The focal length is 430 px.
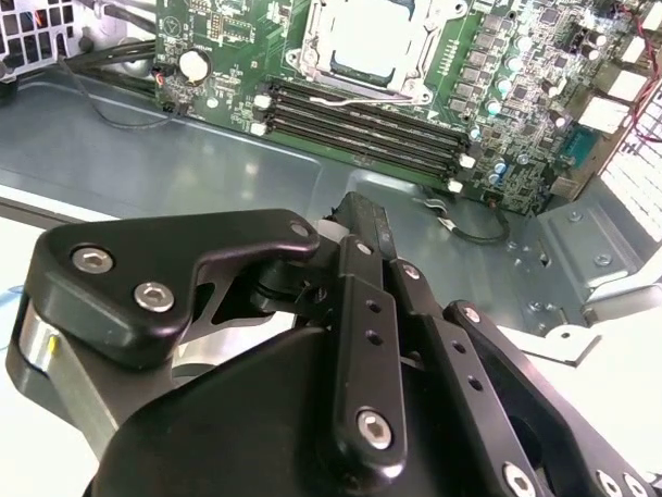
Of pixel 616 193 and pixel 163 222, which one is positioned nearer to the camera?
pixel 163 222

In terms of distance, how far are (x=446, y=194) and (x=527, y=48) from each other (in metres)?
0.111

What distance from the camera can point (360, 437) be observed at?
0.062m

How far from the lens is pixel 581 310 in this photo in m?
0.211

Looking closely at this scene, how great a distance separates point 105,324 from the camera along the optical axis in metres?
0.069

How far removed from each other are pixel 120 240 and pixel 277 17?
0.814 feet

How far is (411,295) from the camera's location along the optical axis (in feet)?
0.379

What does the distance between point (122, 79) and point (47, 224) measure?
0.174 meters

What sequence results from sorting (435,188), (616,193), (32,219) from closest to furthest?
(32,219), (616,193), (435,188)

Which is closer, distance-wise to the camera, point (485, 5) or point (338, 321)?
point (338, 321)

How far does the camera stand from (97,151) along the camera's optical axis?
0.273 metres

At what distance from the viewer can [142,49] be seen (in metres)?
0.313

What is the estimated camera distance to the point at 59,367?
7.4 centimetres

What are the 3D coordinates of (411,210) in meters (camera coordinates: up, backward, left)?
(0.028, -0.314, -0.059)

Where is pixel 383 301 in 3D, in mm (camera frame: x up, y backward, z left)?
(-12, -100, -12)

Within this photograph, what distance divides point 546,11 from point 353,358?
0.898 ft

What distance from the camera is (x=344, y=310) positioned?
0.296 feet

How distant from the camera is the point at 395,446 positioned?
6.4 cm

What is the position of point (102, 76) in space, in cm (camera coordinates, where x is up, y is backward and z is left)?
(13.4, -33.1, 17.8)

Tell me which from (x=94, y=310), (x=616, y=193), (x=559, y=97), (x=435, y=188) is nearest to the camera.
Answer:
(x=94, y=310)

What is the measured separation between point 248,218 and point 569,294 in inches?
7.45

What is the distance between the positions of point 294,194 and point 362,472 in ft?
0.787

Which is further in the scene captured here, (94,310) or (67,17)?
(67,17)
